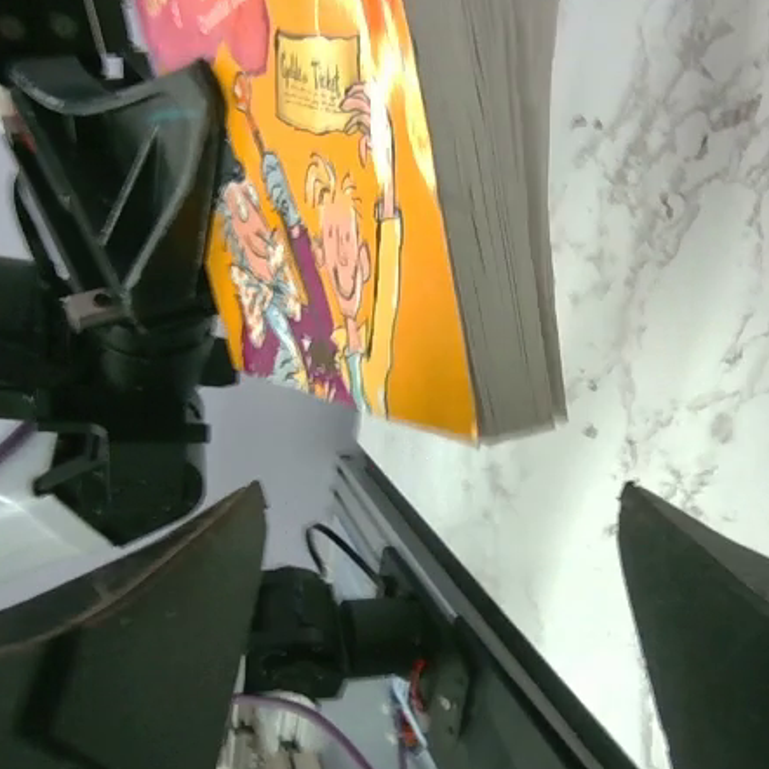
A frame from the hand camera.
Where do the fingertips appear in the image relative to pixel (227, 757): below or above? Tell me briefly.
In the image, the fingertips are above pixel (227, 757).
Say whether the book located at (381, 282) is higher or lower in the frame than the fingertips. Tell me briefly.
In the frame, the book located at (381, 282) appears higher than the fingertips.
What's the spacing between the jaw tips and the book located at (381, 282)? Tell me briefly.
The book located at (381, 282) is located 4.9 centimeters from the end effector's fingertips.
